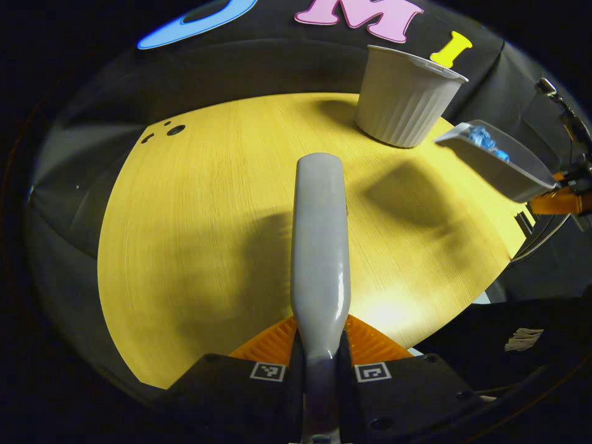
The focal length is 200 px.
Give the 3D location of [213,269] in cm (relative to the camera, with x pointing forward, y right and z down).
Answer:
(22.1, -10.2, 6.5)

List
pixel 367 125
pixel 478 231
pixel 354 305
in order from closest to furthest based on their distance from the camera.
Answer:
1. pixel 354 305
2. pixel 478 231
3. pixel 367 125

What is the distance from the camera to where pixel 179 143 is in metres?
0.36

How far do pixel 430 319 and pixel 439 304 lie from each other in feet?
0.09

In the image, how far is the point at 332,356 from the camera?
0.08m

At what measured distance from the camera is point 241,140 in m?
0.36

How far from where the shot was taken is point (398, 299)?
0.659ft

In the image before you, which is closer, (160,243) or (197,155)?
(160,243)

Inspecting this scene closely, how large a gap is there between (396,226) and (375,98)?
29.5 centimetres

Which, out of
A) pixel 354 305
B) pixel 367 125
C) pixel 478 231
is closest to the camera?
pixel 354 305

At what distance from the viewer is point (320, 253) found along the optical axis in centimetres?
11.0

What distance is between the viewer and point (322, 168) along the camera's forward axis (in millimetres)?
138

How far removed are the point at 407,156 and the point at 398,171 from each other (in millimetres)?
77

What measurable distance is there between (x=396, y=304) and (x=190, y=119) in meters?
0.66

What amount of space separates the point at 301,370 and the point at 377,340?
1.97 inches

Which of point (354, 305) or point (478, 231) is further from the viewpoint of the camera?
point (478, 231)

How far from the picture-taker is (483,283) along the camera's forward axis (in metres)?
0.20

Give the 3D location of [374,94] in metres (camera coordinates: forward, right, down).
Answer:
(0.294, 0.145, -0.293)

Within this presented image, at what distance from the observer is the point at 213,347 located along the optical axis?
0.549ft

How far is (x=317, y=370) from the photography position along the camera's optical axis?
79 millimetres

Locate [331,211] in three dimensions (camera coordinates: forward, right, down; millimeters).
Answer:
(123, 22, -7)

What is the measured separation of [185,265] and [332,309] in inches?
8.14

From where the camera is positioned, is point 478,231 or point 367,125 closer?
point 478,231
